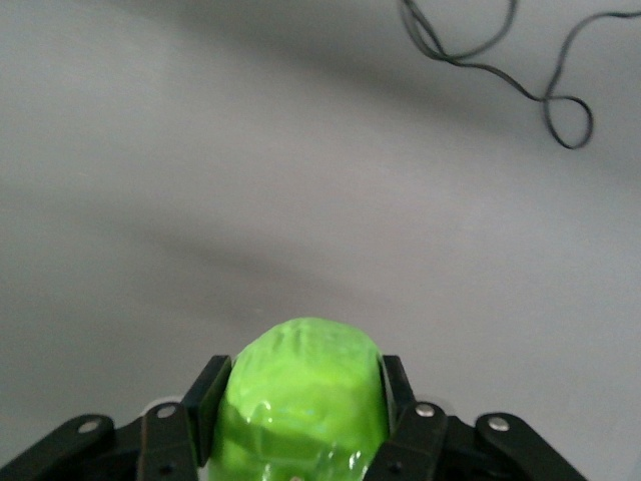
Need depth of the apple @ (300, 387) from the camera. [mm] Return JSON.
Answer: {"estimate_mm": 110}
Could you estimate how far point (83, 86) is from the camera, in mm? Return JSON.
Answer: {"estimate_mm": 483}
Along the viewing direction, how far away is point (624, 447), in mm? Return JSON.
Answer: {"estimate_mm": 528}
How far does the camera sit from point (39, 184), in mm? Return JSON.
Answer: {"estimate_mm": 506}
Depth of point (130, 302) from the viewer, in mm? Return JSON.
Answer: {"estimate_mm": 528}
